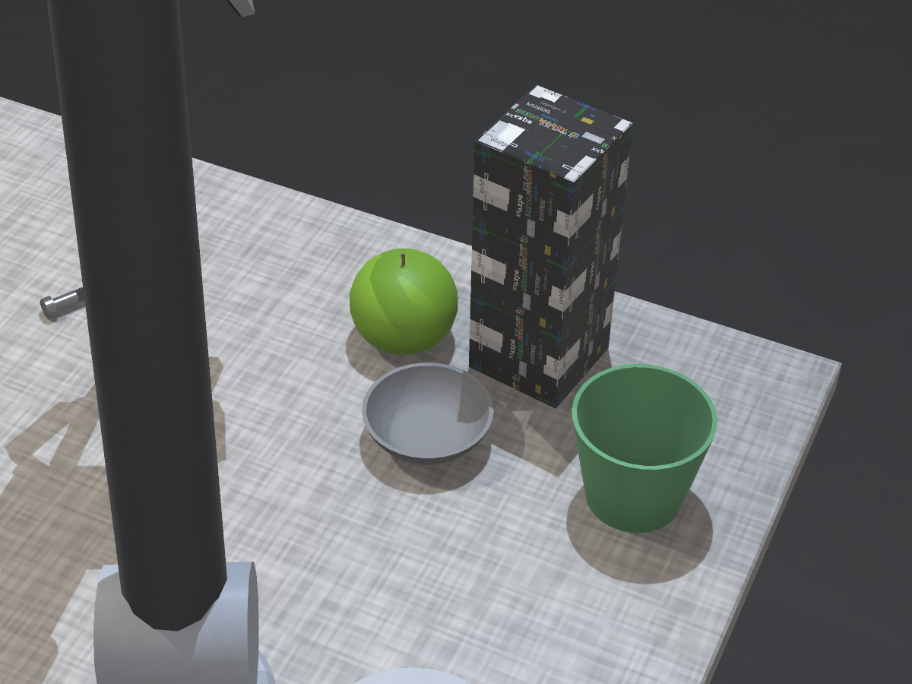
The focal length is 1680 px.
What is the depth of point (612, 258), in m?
1.127
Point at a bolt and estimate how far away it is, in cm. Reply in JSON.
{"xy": [61, 302], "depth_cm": 120.6}
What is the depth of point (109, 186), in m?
0.735
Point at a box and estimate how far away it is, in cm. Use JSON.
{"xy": [546, 242], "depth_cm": 105.8}
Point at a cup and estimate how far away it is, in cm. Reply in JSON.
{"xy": [644, 435], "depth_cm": 110.3}
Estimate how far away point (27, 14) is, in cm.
270.2
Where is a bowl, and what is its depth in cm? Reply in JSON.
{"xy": [427, 413], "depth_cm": 114.2}
